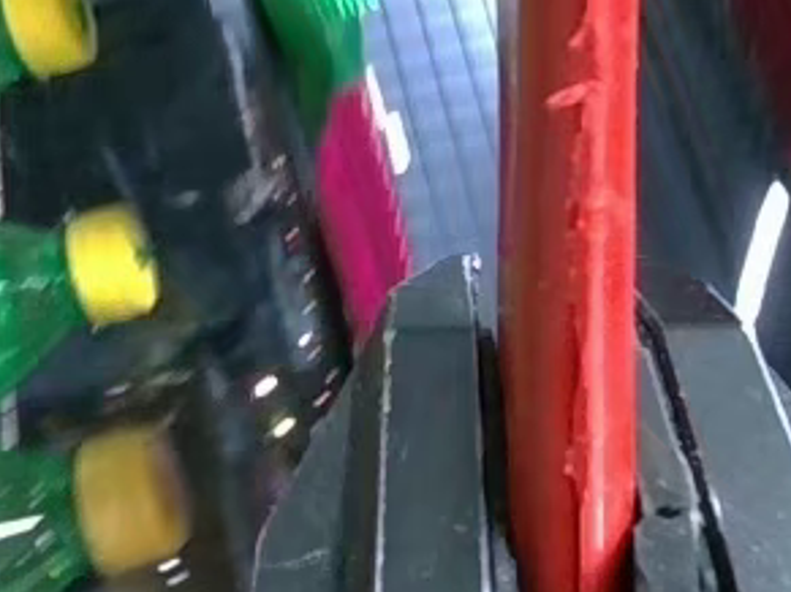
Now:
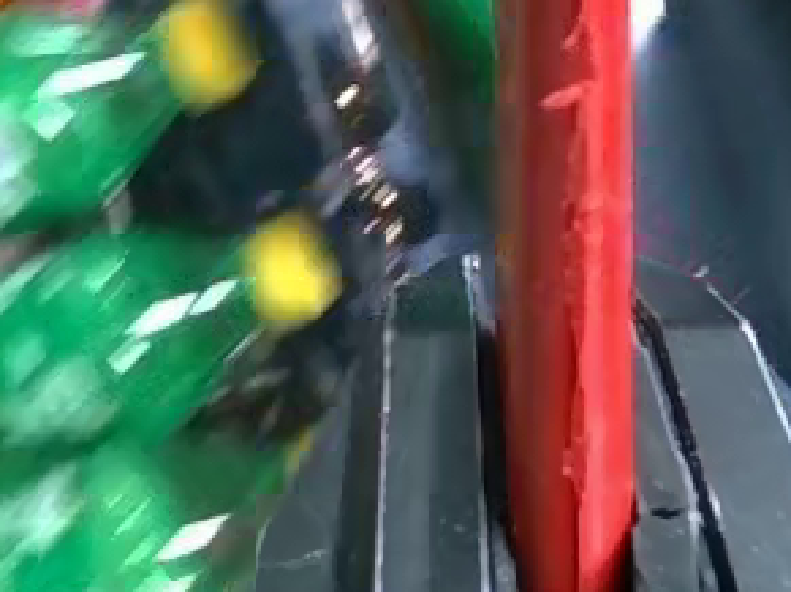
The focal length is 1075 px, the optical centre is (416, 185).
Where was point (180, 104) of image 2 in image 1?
[20, 68]
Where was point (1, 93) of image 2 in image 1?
out of view
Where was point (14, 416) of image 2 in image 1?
out of view
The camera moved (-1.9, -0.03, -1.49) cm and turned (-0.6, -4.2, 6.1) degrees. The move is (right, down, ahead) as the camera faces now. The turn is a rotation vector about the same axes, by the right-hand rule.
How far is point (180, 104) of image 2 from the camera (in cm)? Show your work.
Same point in image 1: (20, 68)
Lens distortion: small
Corrected for the turn = (20, 68) rotated by (0.6, 4.2, -6.1) degrees = (96, 97)
Shift in x = 96 - 180 = -84 px
Pixels from centre = 96 - 416 = -320 px
Depth = (focal length * move right - pixels from centre * move ahead) / shift = (1075 * (-1.9) - (-320) * (-1.49)) / (-84) = (-2042.5 - 476.8) / (-84) = -2519.3 / (-84) = 30.0 cm
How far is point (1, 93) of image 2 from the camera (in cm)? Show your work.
Same point in image 1: out of view, so can't triangulate
Depth by eye ≈ 26.9 cm
